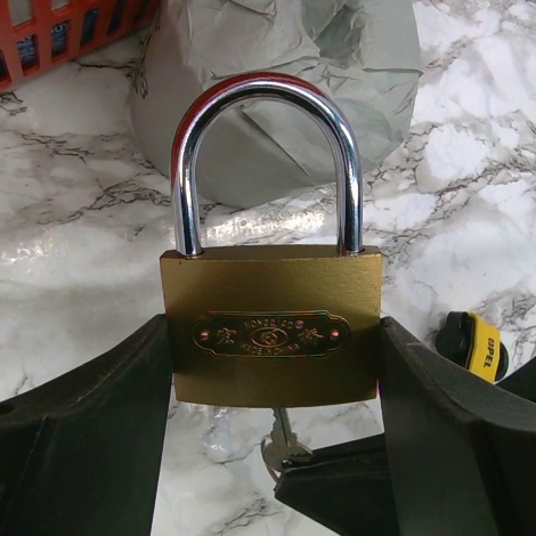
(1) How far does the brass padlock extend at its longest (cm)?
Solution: 9.9 cm
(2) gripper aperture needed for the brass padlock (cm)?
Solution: 5.5 cm
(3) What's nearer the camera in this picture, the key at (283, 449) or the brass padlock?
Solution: The brass padlock
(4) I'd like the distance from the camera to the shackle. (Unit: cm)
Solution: 12.0 cm
